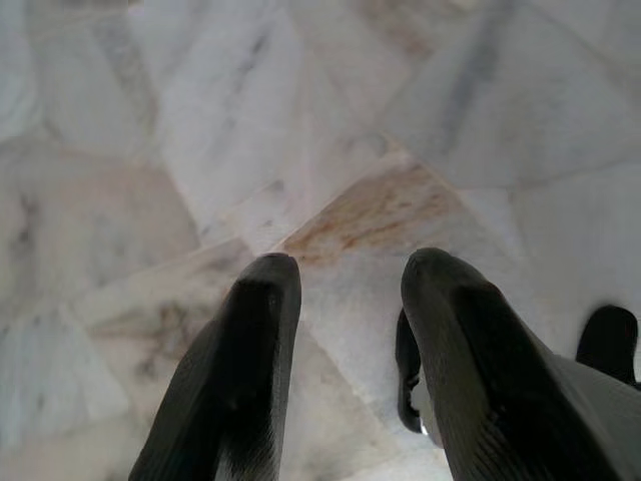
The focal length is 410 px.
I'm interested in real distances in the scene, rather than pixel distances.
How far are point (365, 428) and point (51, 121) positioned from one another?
0.868m

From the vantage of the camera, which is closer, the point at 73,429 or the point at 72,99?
the point at 73,429

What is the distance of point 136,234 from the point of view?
0.759 meters

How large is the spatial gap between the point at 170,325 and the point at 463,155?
57.8cm

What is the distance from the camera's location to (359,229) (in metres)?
0.685

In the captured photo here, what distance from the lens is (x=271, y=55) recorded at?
735mm

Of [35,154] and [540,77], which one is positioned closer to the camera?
[540,77]

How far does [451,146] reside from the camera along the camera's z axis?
67.6 centimetres

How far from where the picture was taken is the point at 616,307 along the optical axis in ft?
2.061

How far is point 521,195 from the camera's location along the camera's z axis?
2.159 feet

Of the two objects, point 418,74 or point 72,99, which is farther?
point 72,99

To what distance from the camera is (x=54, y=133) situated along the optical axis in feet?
2.787

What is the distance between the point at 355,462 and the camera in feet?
2.170

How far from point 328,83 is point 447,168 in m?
0.253

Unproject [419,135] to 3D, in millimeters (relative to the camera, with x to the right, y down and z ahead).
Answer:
(161, -176, 683)

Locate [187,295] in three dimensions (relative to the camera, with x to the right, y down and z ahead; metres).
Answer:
(-0.237, 0.096, 0.715)

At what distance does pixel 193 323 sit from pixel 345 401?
29.0 centimetres

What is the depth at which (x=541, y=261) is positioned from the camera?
0.647 metres

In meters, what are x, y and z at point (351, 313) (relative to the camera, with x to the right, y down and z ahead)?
(0.046, 0.120, 0.677)

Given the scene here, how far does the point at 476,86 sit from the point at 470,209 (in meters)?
0.211

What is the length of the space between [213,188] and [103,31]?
452mm
